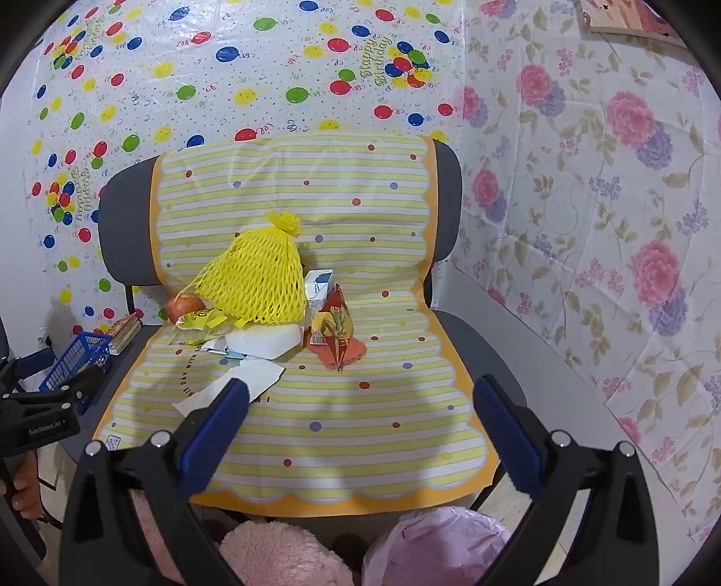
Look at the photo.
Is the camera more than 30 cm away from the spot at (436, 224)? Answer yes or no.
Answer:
yes
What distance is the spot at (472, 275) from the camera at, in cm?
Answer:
77 cm
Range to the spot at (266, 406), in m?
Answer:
0.33 m
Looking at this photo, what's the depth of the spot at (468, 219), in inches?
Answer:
29 in
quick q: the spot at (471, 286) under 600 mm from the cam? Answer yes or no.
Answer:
no
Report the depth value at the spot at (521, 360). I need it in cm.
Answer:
62 cm
